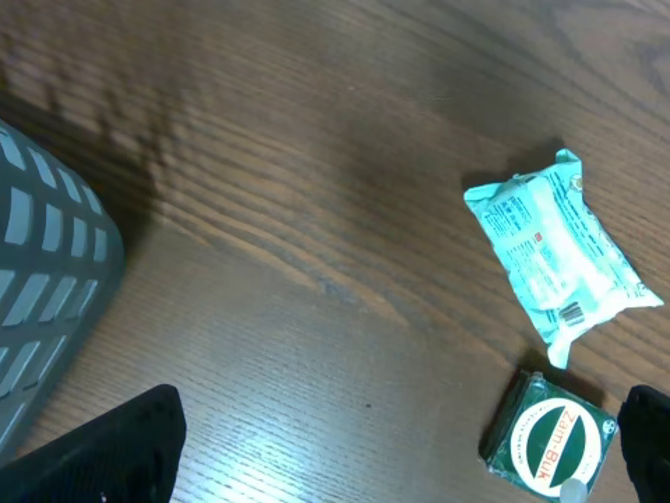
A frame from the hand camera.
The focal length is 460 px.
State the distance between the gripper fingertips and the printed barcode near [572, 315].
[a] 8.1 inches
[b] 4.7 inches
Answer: [a]
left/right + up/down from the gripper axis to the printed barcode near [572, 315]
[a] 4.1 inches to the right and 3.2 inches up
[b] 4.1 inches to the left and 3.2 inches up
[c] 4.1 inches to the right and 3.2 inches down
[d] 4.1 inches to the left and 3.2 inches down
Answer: [c]
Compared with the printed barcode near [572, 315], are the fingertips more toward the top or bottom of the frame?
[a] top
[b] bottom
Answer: [b]
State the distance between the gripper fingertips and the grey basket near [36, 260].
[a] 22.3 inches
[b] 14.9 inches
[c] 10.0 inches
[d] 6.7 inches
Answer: [d]
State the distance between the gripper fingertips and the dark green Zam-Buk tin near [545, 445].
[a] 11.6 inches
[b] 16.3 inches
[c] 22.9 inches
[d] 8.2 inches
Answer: [d]
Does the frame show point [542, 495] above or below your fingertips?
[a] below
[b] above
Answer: [a]
